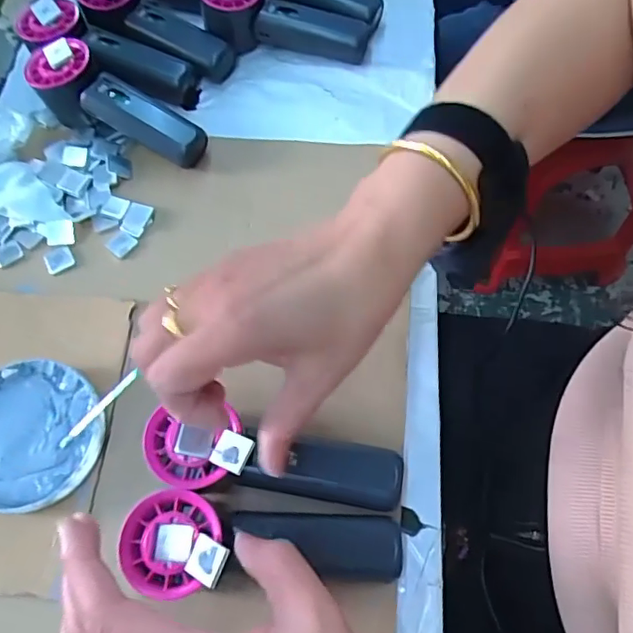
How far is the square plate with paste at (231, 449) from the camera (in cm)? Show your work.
Edges: (240, 434), (223, 468)
Actual size ≈ 2.3 cm
Size in the image = √((240 − 223)² + (468 − 434)²) = 38 px
Focal length ≈ 550 px
Distance = focal length × actual size / size in the image = 550 × 2.3 / 38 = 33.3 cm
